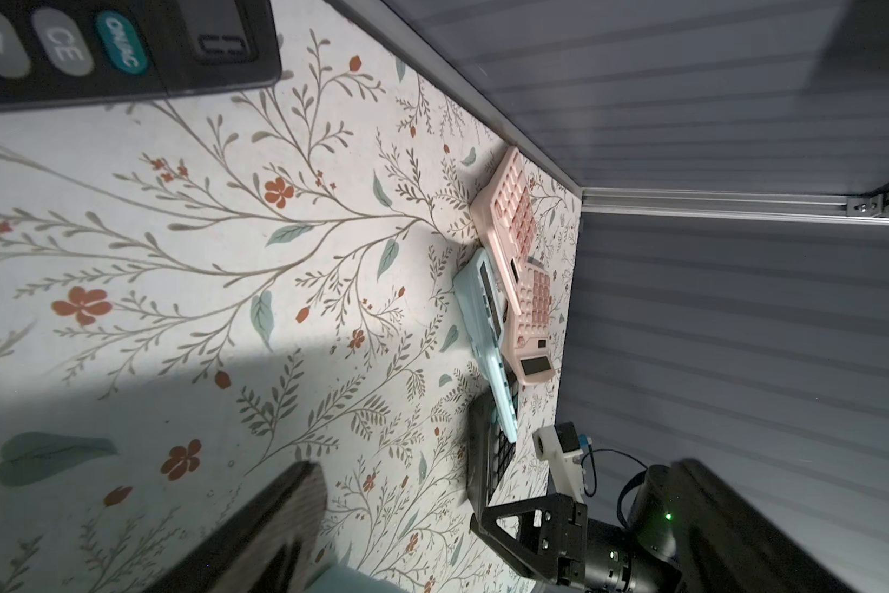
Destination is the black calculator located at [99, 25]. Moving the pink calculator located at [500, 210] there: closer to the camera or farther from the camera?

Closer

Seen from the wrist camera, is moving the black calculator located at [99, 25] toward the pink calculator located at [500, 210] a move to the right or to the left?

Right

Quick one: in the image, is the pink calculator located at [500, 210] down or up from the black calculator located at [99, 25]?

Down

